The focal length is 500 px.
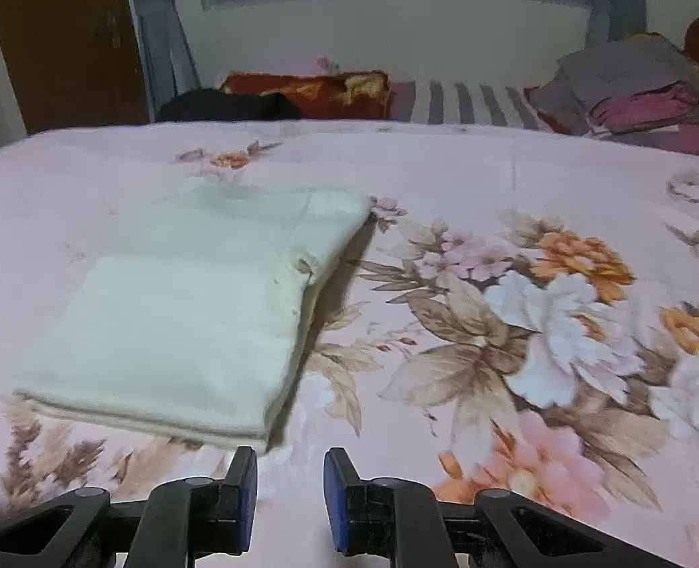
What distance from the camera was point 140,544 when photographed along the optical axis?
6.6 cm

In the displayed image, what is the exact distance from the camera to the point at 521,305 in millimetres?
336

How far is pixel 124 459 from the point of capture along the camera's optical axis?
24.3cm

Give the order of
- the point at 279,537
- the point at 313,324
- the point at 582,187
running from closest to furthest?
the point at 279,537
the point at 313,324
the point at 582,187

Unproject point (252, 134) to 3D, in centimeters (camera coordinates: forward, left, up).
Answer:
(63.6, 12.4, 20.1)

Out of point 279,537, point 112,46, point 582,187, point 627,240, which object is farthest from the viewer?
point 112,46

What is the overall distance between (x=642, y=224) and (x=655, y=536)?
33.3cm

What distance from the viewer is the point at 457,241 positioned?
0.405 m

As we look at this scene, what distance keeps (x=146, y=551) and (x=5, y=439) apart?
0.887ft

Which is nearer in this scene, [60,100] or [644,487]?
[644,487]

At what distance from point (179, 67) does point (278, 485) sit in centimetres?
208.4

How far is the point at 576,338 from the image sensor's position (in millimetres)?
309

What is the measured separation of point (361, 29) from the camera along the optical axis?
185.9cm

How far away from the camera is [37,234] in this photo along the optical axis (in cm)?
46.6

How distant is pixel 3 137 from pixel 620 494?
300.0 cm

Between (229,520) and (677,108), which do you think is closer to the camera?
(229,520)

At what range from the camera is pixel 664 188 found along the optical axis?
1.648 feet

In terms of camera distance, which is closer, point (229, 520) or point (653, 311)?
point (229, 520)

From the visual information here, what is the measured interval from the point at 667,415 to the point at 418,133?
454 mm

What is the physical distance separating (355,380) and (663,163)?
1.791 feet

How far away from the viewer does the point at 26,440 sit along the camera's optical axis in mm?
253

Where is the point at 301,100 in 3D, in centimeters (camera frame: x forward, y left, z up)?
(139.3, 12.9, 54.1)

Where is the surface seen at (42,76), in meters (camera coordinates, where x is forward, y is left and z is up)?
(2.031, 1.501, 1.108)
